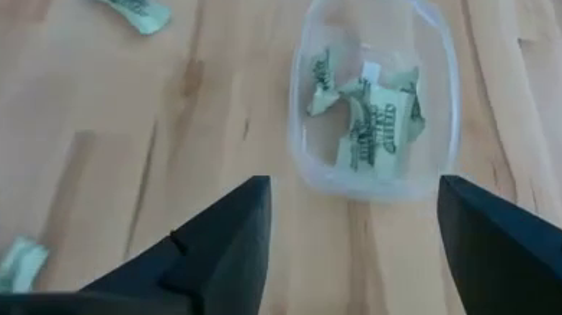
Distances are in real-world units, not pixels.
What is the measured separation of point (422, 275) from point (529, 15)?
9.89 inches

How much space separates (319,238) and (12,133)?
0.19 m

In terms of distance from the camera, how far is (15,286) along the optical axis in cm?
24.1

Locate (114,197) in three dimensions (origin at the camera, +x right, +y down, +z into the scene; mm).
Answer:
(-91, 22, 271)

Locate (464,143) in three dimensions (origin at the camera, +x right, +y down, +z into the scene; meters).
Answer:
(0.124, -0.010, 0.308)

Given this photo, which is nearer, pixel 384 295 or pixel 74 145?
pixel 384 295

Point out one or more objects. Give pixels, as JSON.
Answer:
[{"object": "clear bin", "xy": [366, 111]}]

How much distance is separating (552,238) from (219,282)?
5.2 cm

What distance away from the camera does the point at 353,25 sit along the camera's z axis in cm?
34.5

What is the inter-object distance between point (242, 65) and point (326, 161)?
0.294 feet

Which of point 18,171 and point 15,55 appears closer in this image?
point 18,171

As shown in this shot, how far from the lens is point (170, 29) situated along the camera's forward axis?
12.93 inches

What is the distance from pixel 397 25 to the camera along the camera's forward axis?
350 millimetres

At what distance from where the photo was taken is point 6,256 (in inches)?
9.87

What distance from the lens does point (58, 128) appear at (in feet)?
0.94

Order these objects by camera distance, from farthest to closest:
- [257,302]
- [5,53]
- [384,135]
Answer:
1. [5,53]
2. [384,135]
3. [257,302]

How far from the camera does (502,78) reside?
0.34 metres

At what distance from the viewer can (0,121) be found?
28.6 cm
